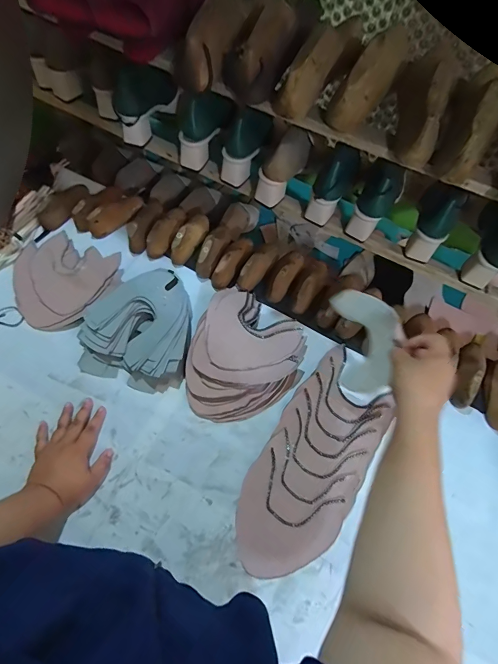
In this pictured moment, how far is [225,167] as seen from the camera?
0.706 metres

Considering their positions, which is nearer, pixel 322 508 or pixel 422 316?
pixel 322 508

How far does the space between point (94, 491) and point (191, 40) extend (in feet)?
2.255

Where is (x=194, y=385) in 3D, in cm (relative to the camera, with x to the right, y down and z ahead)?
(-9.8, 9.6, 64.6)

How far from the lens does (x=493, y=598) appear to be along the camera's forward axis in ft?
1.821

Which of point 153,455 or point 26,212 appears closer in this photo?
point 153,455

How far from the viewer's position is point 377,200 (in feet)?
1.980

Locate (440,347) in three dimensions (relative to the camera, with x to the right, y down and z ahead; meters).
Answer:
(0.248, 0.019, 0.468)

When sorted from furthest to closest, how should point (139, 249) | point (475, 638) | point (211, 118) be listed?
point (139, 249)
point (211, 118)
point (475, 638)

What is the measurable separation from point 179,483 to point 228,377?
0.628 feet

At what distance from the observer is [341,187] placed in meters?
0.642

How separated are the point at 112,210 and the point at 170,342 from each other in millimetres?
356

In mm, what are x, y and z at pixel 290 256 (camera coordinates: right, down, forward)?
(89, -161, 771)

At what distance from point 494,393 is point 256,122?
0.658 metres

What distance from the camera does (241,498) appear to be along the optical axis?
1.934 feet

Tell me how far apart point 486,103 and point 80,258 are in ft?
2.419

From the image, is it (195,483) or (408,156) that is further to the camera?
(195,483)

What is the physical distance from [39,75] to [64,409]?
0.722 m

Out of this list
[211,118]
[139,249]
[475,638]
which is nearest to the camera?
[475,638]

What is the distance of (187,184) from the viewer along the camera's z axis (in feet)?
3.205

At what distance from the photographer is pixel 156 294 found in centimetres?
66.8

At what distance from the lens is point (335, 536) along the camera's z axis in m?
0.568

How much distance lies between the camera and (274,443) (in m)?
0.626
